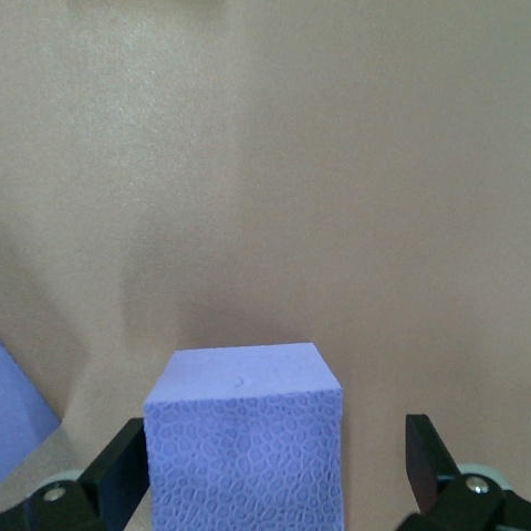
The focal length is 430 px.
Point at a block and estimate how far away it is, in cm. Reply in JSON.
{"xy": [242, 419], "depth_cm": 12.6}
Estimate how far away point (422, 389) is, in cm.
20.0
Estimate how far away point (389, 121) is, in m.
0.188
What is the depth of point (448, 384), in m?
0.201
